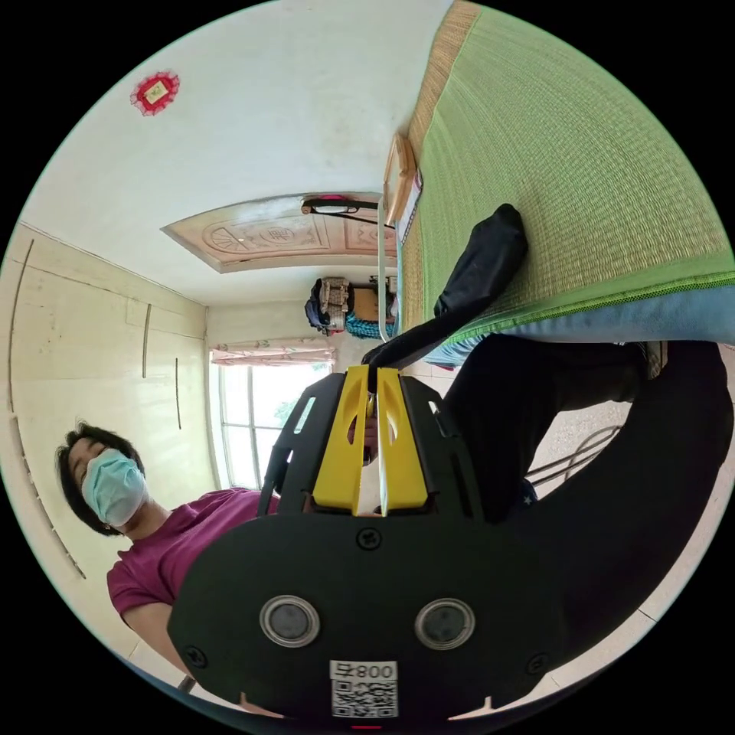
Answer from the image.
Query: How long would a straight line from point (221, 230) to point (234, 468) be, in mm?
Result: 4522 millimeters
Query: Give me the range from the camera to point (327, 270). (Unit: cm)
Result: 241.1 centimeters
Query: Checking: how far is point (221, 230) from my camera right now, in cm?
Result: 140.4 centimeters
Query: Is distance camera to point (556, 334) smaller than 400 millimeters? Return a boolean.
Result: true
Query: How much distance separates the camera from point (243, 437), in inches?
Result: 150.8 inches
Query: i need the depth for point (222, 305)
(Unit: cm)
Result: 328.8 centimeters
